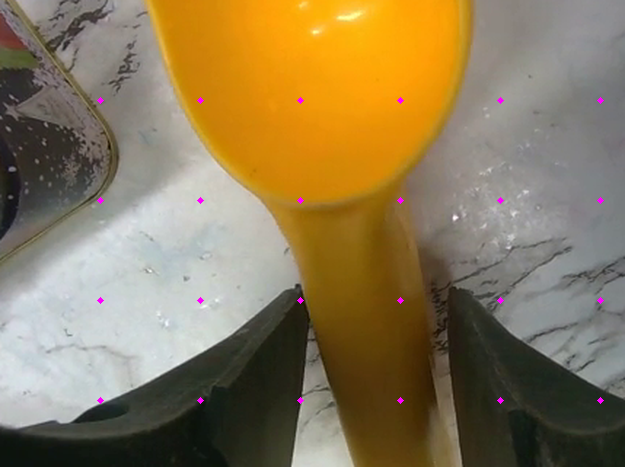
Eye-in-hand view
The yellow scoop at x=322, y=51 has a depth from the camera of one hundred millimetres.
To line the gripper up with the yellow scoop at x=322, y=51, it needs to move eight millimetres left.
